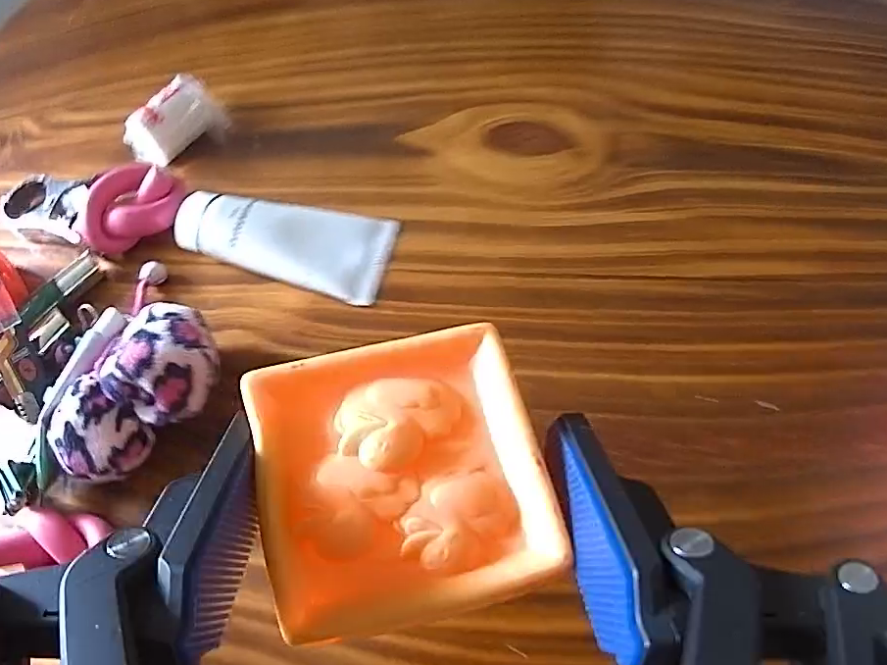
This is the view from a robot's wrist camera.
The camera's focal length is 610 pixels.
<question>Please work out how wide the white tube at (335, 253) is. (Unit: mm) Return JSON.</question>
<answer>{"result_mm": 36}</answer>
<question>Could you work out the distance between the white tube at (335, 253) and the orange block at (407, 501)? (Unit: mm) Return JSON.</question>
<answer>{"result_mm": 179}</answer>
<question>From the camera, how far is the orange block at (407, 501)? (Unit: mm) Return JSON.</question>
<answer>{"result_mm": 102}</answer>
